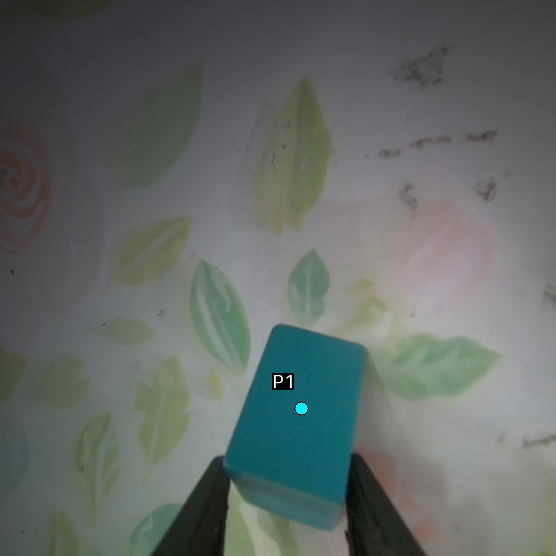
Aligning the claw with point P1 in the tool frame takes 0.4cm right and 2.3cm up.
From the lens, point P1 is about 8.6cm away.
